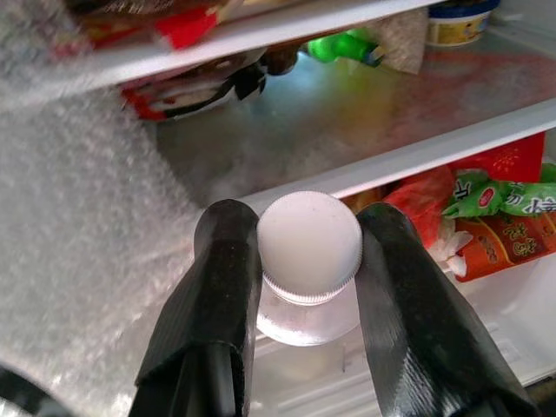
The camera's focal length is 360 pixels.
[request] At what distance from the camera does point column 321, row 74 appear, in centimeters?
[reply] Maybe 49.7 centimeters.
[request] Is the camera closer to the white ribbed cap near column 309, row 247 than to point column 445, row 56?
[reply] yes
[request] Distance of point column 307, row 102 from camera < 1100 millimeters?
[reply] yes
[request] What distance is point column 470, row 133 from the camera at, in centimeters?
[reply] The camera is 36.0 centimeters from point column 470, row 133.
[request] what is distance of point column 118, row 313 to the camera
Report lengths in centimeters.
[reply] 19.7 centimeters from the camera.
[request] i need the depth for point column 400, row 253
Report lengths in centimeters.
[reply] That's 7.4 centimeters.
